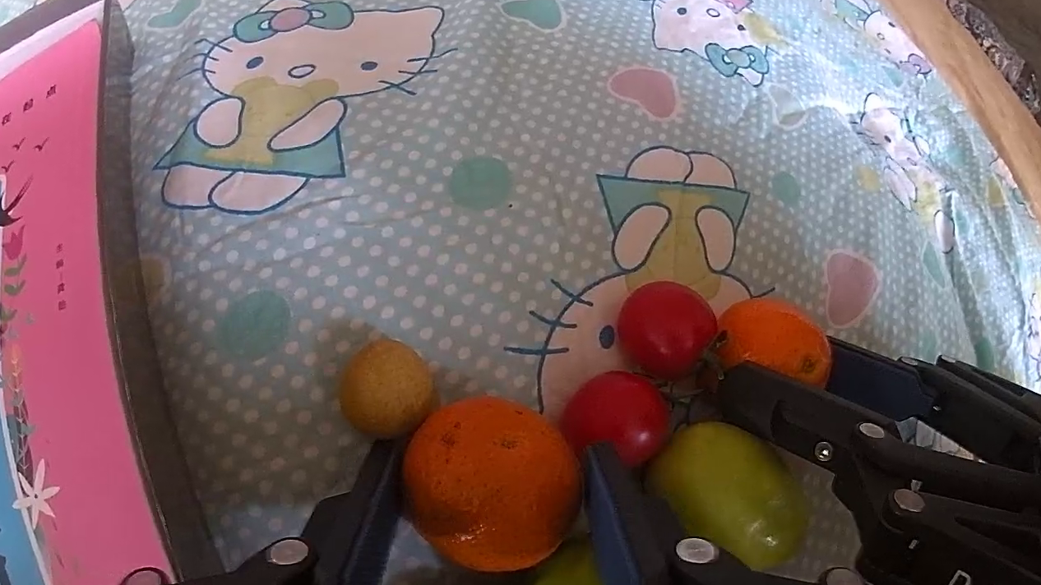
Does nudging the large orange at pixel <492, 480> on its left side, as the camera sees it, move it closer or farther, relative to the small orange at pixel <770, 331>? Answer: closer
Turn this picture through a half turn: is the small orange at pixel <770, 331> then on the right or left of it? Answer: left
